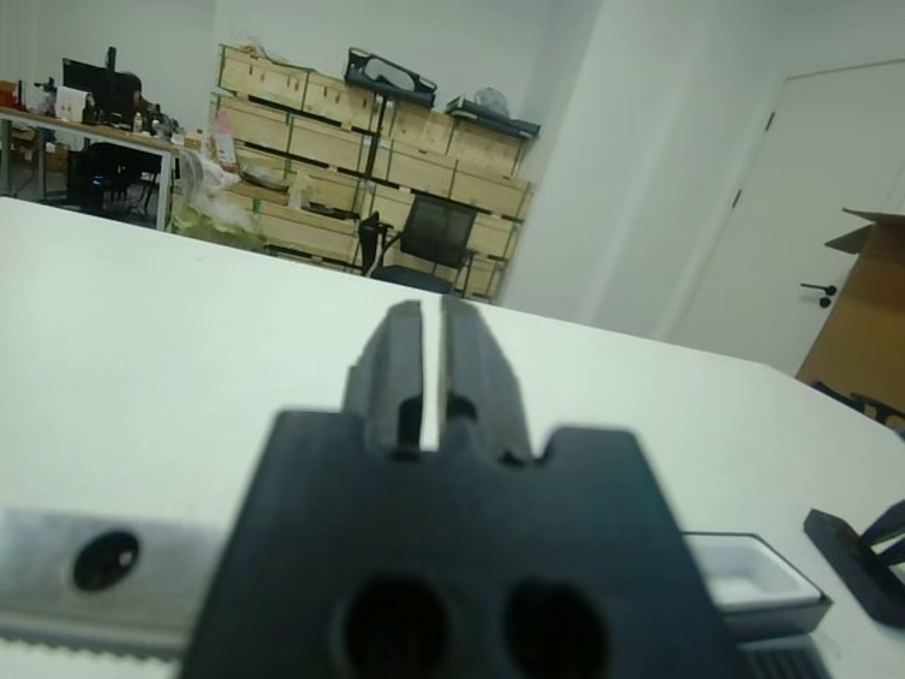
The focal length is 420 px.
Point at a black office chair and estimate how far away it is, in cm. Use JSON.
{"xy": [429, 235], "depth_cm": 249.7}
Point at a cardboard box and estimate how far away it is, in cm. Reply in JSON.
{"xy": [863, 304], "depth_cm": 159.2}
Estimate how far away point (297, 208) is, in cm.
242.2
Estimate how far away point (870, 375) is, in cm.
147.8
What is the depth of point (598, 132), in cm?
253.1
